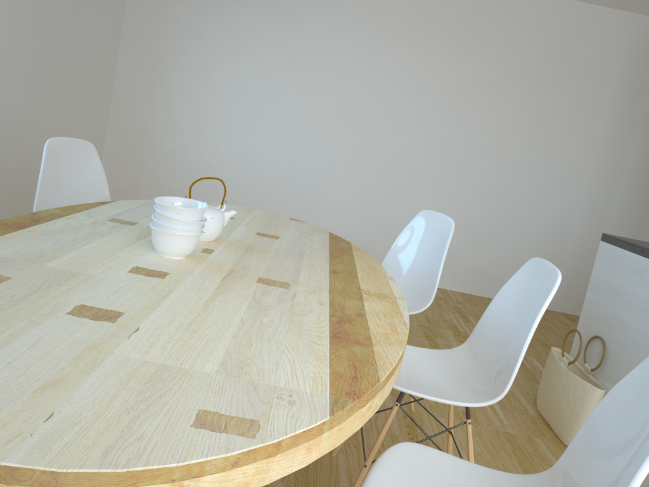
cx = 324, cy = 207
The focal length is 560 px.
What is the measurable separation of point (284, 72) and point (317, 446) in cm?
436

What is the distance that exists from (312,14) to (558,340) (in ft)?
10.9

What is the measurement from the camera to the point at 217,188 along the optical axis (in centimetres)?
504

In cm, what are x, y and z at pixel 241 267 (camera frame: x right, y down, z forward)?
(-24, 17, 163)

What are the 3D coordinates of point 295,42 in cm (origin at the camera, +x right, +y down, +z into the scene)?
(-25, -144, 488)

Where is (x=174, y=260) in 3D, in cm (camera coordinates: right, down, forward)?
(-42, 15, 155)

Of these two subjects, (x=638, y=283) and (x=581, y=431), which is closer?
(x=581, y=431)

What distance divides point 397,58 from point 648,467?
4384 millimetres

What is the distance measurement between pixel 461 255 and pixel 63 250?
4145 millimetres

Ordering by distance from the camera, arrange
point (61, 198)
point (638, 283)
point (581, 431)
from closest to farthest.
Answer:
point (581, 431)
point (638, 283)
point (61, 198)

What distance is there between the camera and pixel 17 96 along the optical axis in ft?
11.4

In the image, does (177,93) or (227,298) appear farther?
(177,93)

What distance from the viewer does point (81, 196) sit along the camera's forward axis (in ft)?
8.83

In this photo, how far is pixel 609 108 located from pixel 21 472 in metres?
5.29

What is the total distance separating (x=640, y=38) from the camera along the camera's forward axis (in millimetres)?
4855

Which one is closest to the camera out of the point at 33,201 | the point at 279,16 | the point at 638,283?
the point at 638,283

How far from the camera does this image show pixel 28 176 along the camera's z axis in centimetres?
381

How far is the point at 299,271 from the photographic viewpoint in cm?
172

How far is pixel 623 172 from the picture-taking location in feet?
16.4

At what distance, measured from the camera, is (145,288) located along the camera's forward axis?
128cm

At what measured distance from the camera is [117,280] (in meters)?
1.29

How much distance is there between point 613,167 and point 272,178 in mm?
3042
